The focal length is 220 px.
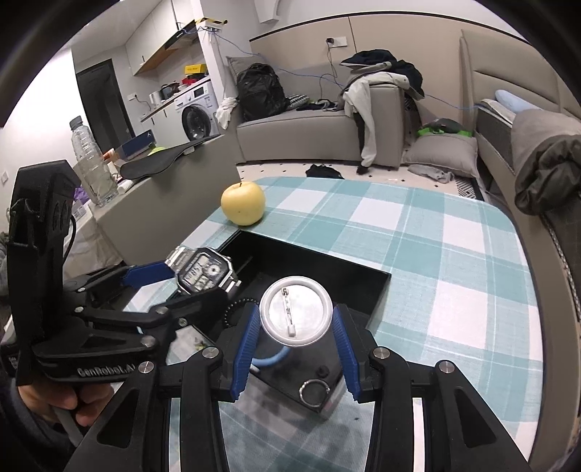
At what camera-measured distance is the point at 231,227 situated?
394mm

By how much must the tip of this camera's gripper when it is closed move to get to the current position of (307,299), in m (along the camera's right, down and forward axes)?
(0.005, -0.009, -0.004)

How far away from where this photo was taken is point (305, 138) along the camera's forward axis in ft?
4.19

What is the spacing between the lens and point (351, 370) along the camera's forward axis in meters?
0.07

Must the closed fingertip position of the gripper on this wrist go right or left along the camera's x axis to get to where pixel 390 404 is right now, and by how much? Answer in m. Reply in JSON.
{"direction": "right", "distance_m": 0.026}

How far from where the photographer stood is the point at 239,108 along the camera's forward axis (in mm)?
1395

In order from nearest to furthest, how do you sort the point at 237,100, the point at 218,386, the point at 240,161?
1. the point at 218,386
2. the point at 237,100
3. the point at 240,161

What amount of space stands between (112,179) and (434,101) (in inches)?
75.33

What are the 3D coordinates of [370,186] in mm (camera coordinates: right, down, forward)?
(143, -126, 407)

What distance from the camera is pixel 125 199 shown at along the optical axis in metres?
0.32

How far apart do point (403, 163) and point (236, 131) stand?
119.7 centimetres

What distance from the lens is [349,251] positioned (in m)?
0.29

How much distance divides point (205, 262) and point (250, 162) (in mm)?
1749

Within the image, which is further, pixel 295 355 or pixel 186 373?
pixel 295 355

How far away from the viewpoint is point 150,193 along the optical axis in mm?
362

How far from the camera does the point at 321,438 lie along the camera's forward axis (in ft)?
0.46

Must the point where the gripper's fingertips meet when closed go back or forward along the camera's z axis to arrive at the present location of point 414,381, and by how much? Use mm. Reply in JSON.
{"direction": "back", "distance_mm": 67}

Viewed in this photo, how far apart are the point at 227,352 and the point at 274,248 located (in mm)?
162

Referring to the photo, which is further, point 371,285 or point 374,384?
point 371,285

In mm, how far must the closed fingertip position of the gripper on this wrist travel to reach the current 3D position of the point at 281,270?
129

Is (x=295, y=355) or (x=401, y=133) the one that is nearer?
(x=295, y=355)

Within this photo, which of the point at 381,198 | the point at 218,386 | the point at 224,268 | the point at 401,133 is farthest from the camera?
the point at 401,133

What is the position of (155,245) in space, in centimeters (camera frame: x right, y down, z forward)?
(-29.3, -1.2, 39.7)

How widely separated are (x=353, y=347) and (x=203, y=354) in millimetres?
59

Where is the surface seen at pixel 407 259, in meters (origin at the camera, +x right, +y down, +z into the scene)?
(0.142, 0.009, 0.264)

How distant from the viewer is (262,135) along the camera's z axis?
1.40m

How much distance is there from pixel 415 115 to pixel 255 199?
1665 millimetres
